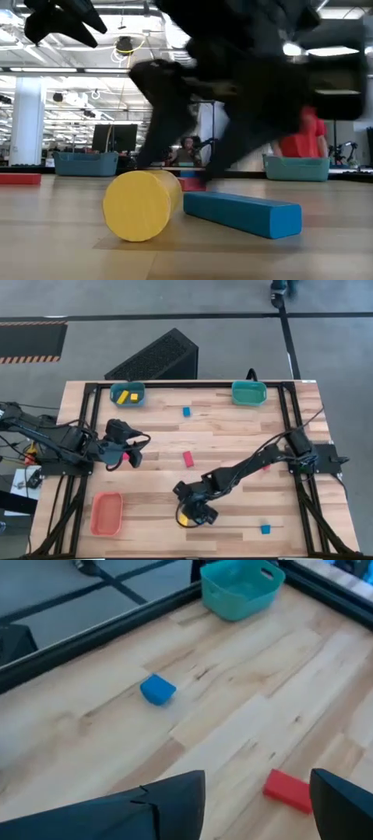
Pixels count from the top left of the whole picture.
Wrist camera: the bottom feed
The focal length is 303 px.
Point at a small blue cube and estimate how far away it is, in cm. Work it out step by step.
Position in the image: (158, 690)
Endpoints: (143, 681), (170, 700)
Span in pixels = sqrt((170 - 143)^2 + (700 - 681)^2) = 33 px
Real span: about 4.4 cm
Depth = focal length * real span / span in pixels = 303 * 4.4 / 33 = 40.4 cm
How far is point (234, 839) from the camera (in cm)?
32.6
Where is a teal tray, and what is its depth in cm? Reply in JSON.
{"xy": [242, 586], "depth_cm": 62.2}
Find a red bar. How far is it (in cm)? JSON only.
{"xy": [288, 792], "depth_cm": 35.6}
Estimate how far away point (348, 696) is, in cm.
49.0
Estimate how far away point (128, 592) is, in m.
2.053
